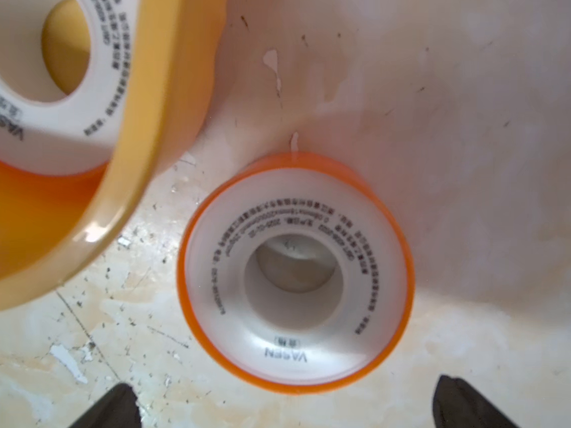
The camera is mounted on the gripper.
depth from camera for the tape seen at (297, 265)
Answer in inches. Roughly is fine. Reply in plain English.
The camera sees the tape seen at (297, 265) at a depth of 5 in.

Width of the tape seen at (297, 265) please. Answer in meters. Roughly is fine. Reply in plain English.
The tape seen at (297, 265) has a width of 0.07 m.

